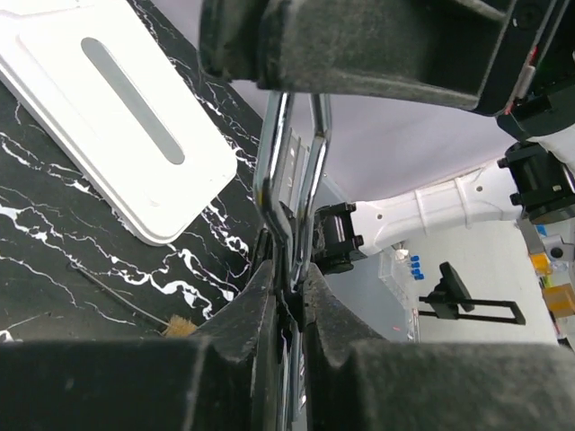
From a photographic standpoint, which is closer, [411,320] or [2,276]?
[2,276]

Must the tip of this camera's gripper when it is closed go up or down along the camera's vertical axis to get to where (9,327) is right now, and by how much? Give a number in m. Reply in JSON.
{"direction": "down", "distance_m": 0.068}

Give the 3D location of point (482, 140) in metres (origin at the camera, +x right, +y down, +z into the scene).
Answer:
(0.377, -0.145, 0.740)

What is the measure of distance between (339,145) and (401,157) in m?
0.13

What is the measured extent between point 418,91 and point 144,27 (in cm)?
53.1

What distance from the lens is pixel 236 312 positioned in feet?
0.30

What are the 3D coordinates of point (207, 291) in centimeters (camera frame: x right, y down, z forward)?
(-9.7, 9.2, 47.1)

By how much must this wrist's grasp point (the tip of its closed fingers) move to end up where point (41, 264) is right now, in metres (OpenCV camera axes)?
(-0.213, 0.023, 0.187)

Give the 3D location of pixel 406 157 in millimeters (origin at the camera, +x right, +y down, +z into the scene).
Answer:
(245, -119, 794)

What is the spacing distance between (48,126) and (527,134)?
405 mm

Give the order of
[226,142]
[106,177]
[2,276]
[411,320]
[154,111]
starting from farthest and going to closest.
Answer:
1. [411,320]
2. [226,142]
3. [154,111]
4. [106,177]
5. [2,276]

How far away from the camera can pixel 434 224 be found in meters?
0.47

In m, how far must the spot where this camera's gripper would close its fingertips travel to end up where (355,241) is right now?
0.36

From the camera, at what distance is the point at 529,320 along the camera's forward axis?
2.14 metres

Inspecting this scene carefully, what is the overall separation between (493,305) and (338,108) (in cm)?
180.0

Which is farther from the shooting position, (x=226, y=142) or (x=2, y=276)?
(x=226, y=142)

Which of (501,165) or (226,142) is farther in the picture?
(226,142)

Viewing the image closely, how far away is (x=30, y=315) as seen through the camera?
1.038 feet

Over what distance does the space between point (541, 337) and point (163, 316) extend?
7.568 feet

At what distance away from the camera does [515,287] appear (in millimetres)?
2284

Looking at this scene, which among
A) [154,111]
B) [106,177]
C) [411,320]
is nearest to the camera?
[106,177]

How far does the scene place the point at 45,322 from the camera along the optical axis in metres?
0.32

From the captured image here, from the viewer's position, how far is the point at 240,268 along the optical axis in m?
0.53

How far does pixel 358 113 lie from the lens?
72.5 centimetres

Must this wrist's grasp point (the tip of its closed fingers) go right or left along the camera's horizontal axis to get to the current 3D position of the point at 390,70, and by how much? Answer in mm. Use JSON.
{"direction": "right", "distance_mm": 21}

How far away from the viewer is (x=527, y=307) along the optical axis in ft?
7.17
